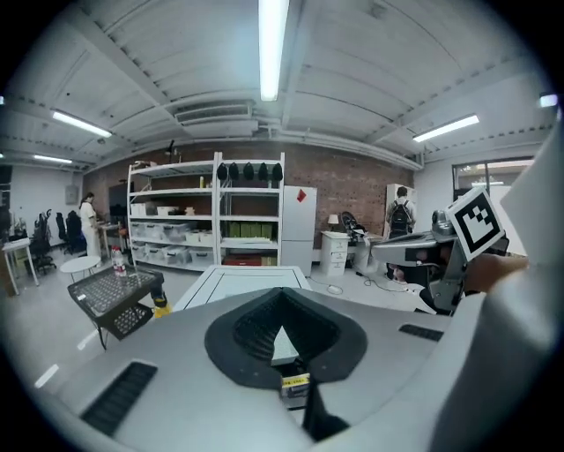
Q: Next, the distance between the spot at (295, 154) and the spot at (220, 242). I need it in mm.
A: 2170 millimetres
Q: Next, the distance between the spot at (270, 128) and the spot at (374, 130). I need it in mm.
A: 2122 millimetres
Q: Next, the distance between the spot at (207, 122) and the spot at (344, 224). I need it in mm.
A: 3146 millimetres
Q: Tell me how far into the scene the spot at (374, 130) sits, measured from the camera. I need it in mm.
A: 2056 millimetres
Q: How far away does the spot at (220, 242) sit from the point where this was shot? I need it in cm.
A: 202.1 centimetres
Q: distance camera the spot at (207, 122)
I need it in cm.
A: 172.6 centimetres
